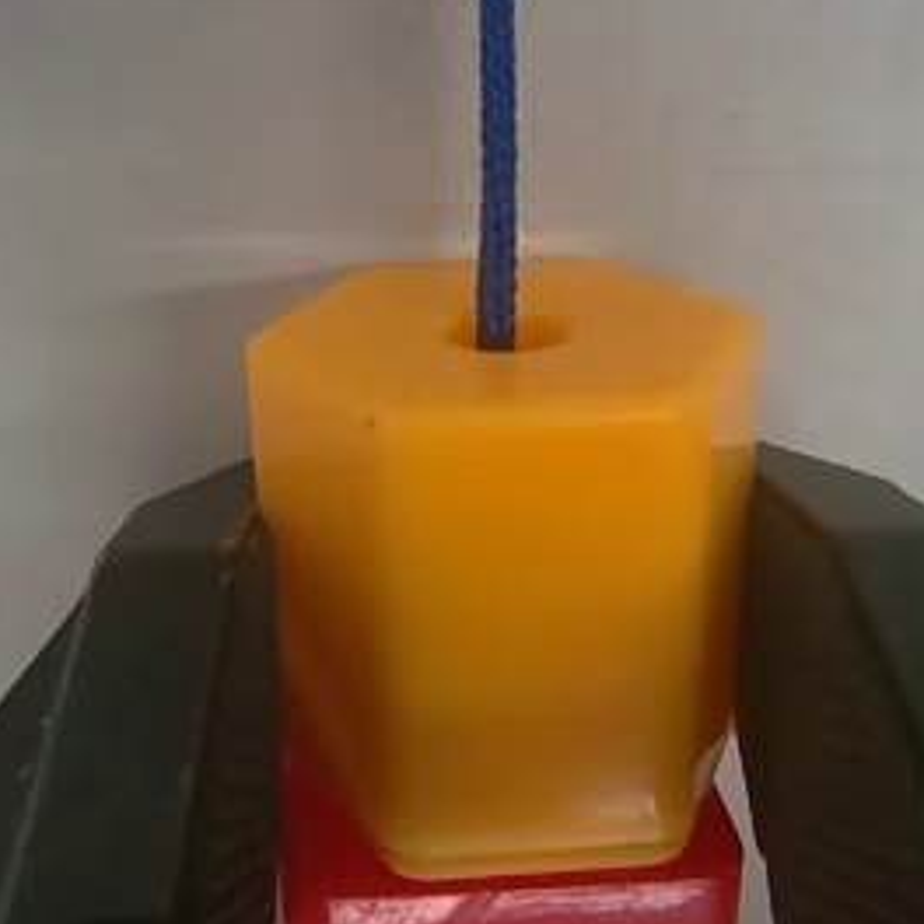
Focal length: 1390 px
Width-wise, the chunky yellow-orange plastic block comes in at 0.028 metres.
In this image, the depth of the chunky yellow-orange plastic block is roughly 0.076 metres.
